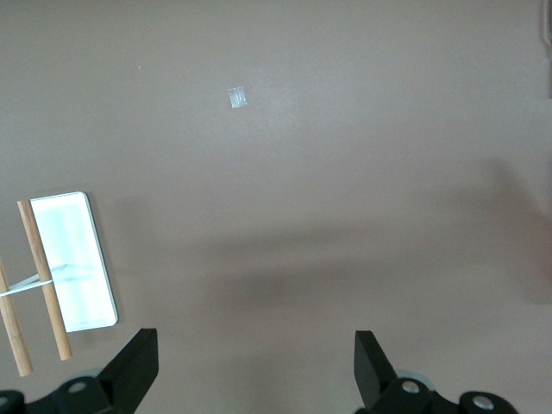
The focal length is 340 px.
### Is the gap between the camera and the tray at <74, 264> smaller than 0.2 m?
No.

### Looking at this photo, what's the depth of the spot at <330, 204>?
56.4 cm.

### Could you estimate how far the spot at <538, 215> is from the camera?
56.4 cm.

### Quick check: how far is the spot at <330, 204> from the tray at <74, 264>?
45.5 cm.

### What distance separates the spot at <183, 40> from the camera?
52.4 cm.

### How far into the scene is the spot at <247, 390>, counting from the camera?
61.8 cm.

